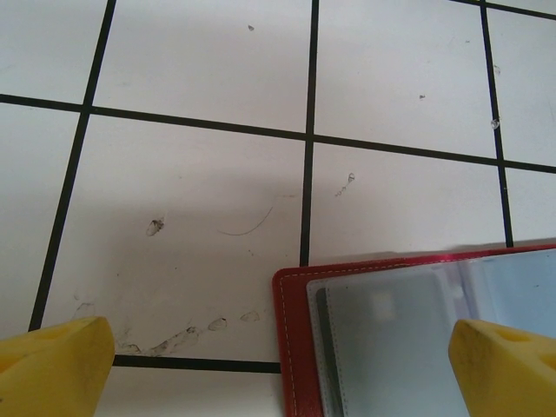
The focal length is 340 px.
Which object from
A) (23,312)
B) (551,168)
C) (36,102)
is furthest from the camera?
(551,168)

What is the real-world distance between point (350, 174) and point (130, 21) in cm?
12.7

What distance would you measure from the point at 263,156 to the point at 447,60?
4.63 inches

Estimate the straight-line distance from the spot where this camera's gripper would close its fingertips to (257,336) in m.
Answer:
0.045

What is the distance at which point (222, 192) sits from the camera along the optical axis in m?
0.148

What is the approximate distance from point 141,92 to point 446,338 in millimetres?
168

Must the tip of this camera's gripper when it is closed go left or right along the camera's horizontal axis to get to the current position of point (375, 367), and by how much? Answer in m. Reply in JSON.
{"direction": "right", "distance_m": 0.036}

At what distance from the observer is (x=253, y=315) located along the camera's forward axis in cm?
13.7

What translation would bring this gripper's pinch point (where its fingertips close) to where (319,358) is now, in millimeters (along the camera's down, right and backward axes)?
(22, 15, -37)

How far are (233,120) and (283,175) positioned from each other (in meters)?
0.035

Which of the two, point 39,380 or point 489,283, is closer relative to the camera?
point 39,380

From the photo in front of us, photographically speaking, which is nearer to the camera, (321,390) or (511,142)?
(321,390)

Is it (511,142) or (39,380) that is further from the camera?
(511,142)

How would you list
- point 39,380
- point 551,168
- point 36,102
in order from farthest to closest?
point 551,168, point 36,102, point 39,380

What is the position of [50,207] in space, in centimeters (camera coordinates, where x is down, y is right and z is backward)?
(-0.1, -9.0, -13.6)

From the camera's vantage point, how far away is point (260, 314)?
138 mm

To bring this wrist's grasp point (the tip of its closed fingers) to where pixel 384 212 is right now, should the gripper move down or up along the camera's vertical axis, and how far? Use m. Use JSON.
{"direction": "up", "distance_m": 0.033}

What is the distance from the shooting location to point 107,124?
148mm

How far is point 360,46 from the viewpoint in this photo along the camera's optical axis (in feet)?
0.584

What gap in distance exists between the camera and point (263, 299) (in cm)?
13.9

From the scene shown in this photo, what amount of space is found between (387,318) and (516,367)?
67 mm

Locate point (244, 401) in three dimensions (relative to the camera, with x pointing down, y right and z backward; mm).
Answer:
(72, -12, -129)

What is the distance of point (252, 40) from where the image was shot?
169mm

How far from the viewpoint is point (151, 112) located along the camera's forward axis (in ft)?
0.500

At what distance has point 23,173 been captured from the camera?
0.138 metres

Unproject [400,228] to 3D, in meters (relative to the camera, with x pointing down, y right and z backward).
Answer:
(0.008, 0.056, -0.156)

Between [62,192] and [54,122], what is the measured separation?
0.104ft
